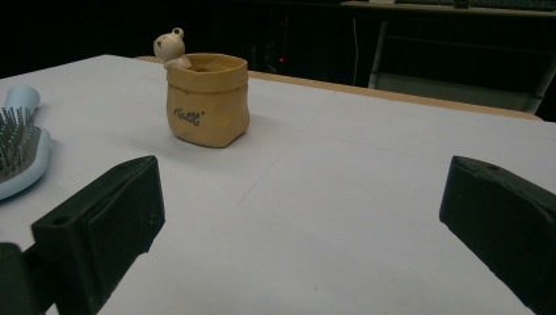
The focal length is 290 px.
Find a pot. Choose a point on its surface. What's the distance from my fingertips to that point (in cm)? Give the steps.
Where the fingertips would meet: pixel (300, 174), depth ≈ 11.2 cm
Pot: pixel (206, 99), depth ≈ 25.7 cm
Ahead = object depth - fingertip depth = 25.7 - 11.2 = 14.5 cm
Right of the fingertips ≈ -7.3 cm
Down from the fingertips ≈ -5.9 cm
Total distance = sqrt(ahead^2 + right^2 + down^2) = sqrt(14.5^2 + (-7.3)^2 + (-5.9)^2) = 17.3 cm
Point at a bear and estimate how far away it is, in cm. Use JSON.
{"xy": [169, 45], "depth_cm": 25.1}
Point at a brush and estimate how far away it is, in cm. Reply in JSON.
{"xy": [20, 151], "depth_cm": 23.9}
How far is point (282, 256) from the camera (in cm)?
17.4
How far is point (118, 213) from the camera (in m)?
0.066
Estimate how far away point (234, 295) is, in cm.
15.2
